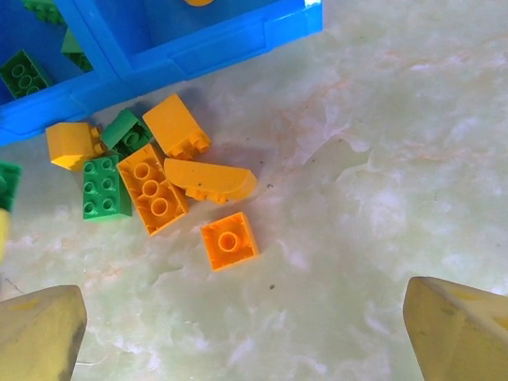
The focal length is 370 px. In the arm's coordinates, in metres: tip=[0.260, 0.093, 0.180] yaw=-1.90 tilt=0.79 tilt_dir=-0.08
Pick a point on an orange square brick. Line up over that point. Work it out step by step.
Orange square brick: pixel (229, 239)
Where the gripper would land: (303, 286)
Error right in the image ≈ -0.046 m
Error up in the image ≈ 0.031 m
Image right, in the arm's axes = (cos(yaw), sin(yaw)) = (cos(-1.90), sin(-1.90)) = (-0.323, -0.946)
Image up, in the arm's axes = (-sin(yaw), cos(yaw)) = (0.946, -0.323)
Move = error right × image right + error up × image up = -0.046 × (-0.323, -0.946) + 0.031 × (0.946, -0.323) = (0.044, 0.034) m
New position = tip + move = (0.260, 0.093) + (0.044, 0.034) = (0.304, 0.127) m
Length of the move = √(0.044² + 0.034²) = 0.056 m
Lined up to begin with (within 0.02 m)? 0.056 ≥ 0.02, so no
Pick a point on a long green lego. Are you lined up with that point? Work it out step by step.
Long green lego: pixel (37, 0)
Where the gripper would land: (303, 286)
Error right in the image ≈ -0.219 m
Error up in the image ≈ 0.253 m
Image right, in the arm's axes = (cos(yaw), sin(yaw)) = (cos(-1.90), sin(-1.90)) = (-0.323, -0.946)
Image up, in the arm's axes = (-sin(yaw), cos(yaw)) = (0.946, -0.323)
Move = error right × image right + error up × image up = -0.219 × (-0.323, -0.946) + 0.253 × (0.946, -0.323) = (0.310, 0.125) m
New position = tip + move = (0.260, 0.093) + (0.310, 0.125) = (0.570, 0.218) m
Length of the move = √(0.310² + 0.125²) = 0.334 m
Lined up (within 0.02 m)? 0.334 ≥ 0.02, so no
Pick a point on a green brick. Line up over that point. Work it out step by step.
Green brick: pixel (106, 200)
Where the gripper would land: (303, 286)
Error right in the image ≈ -0.140 m
Error up in the image ≈ 0.063 m
Image right, in the arm's axes = (cos(yaw), sin(yaw)) = (cos(-1.90), sin(-1.90)) = (-0.323, -0.946)
Image up, in the arm's axes = (-sin(yaw), cos(yaw)) = (0.946, -0.323)
Move = error right × image right + error up × image up = -0.140 × (-0.323, -0.946) + 0.063 × (0.946, -0.323) = (0.105, 0.112) m
New position = tip + move = (0.260, 0.093) + (0.105, 0.112) = (0.365, 0.205) m
Length of the move = √(0.105² + 0.112²) = 0.154 m
Lined up to begin with (within 0.02 m)? 0.154 ≥ 0.02, so no
